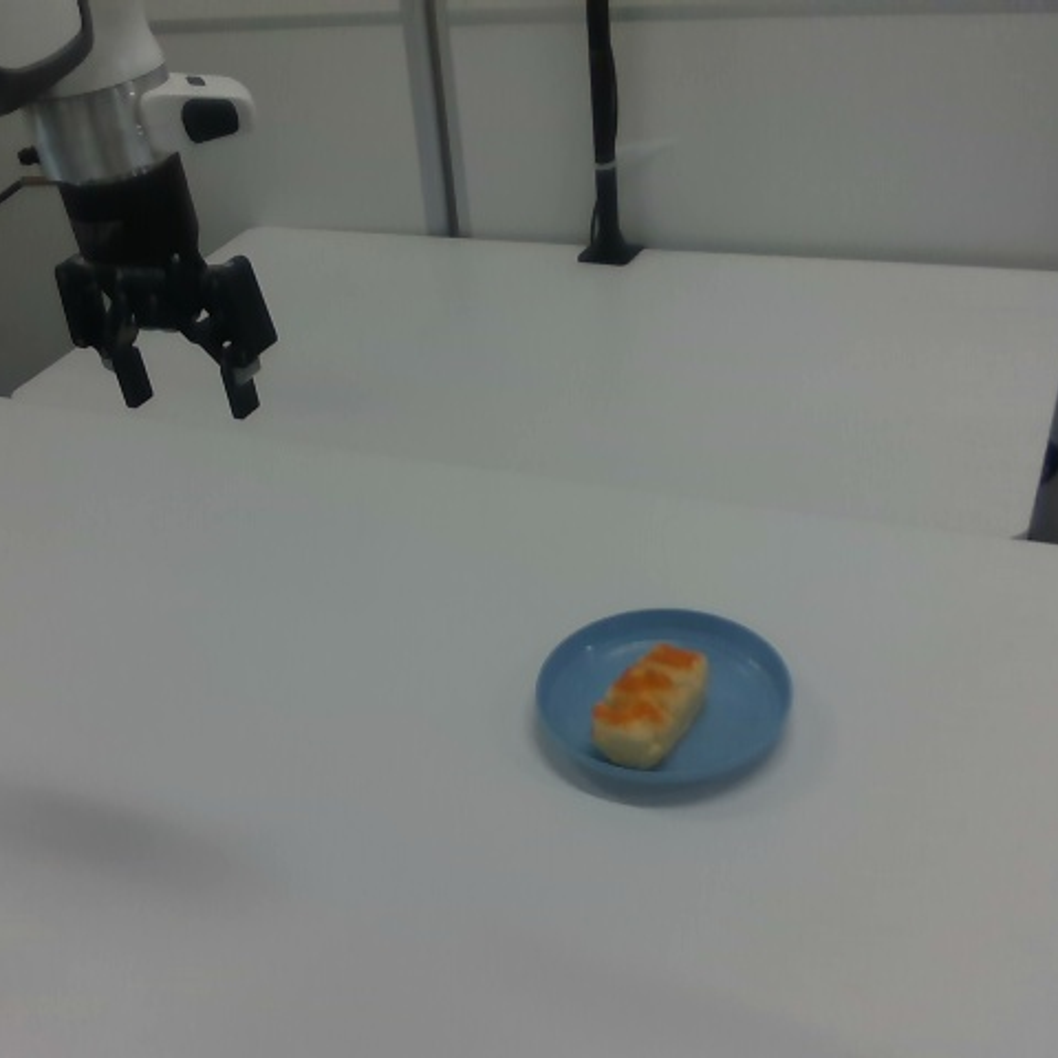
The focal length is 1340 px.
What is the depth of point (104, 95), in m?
0.747
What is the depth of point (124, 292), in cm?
83.8
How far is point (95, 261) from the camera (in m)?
0.809
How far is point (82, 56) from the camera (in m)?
0.725
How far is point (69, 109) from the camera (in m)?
0.748
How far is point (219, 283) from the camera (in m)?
0.804
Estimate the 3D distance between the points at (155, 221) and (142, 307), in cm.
7.1
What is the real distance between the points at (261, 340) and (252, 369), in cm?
2.9
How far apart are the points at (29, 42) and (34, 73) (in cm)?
1.5
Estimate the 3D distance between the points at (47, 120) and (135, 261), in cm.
9.3
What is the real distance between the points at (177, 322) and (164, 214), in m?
0.069
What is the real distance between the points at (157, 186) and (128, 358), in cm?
14.5
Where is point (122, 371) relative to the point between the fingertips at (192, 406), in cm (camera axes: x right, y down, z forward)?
-4.7, -2.4, 0.0
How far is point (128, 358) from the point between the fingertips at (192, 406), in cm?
5.5
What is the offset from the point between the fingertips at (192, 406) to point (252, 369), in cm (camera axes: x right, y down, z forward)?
4.5, -2.0, -4.0
